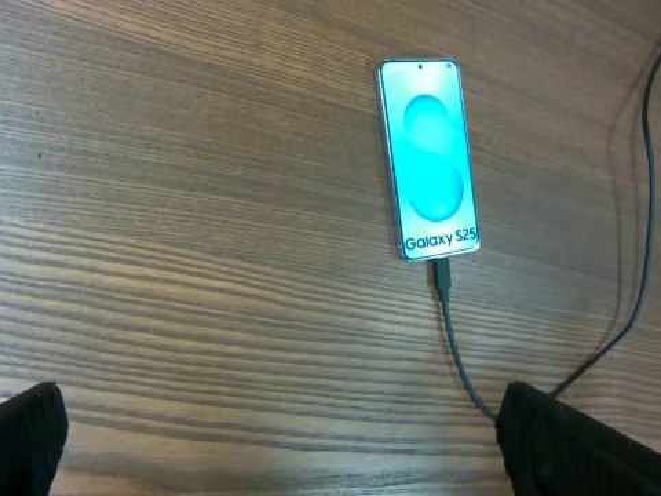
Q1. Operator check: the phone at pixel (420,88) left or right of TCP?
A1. right

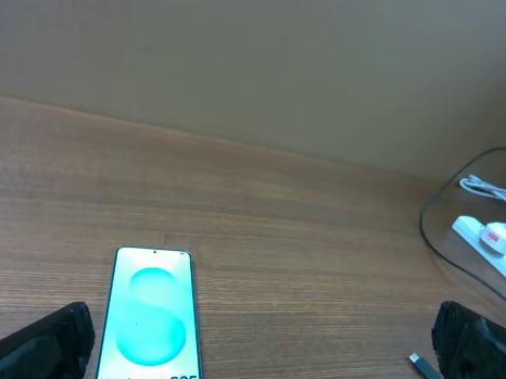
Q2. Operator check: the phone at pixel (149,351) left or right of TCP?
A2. left

